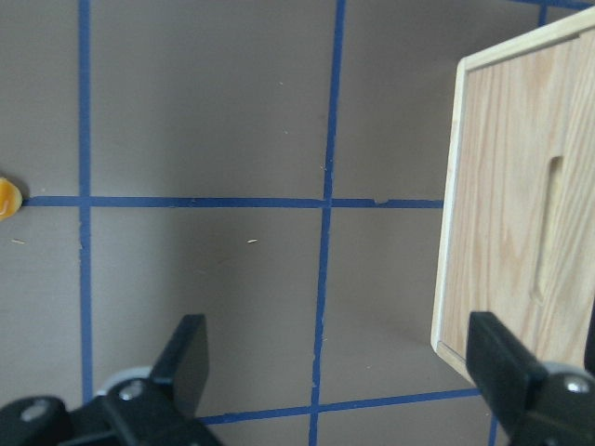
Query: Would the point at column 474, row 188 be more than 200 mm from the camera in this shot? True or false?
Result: True.
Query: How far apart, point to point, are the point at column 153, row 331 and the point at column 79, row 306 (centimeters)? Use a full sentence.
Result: The real-world distance between the point at column 153, row 331 and the point at column 79, row 306 is approximately 7.6 cm.
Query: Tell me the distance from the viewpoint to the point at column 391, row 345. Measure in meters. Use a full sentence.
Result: Measured from the camera, the point at column 391, row 345 is 0.511 m away.
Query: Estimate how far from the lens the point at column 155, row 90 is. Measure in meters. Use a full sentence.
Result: From where the picture was taken, the point at column 155, row 90 is about 0.415 m away.
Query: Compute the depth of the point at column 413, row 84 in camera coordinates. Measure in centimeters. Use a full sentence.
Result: Relative to the camera, the point at column 413, row 84 sits at a depth of 46.9 cm.
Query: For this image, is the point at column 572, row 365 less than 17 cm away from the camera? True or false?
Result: False.
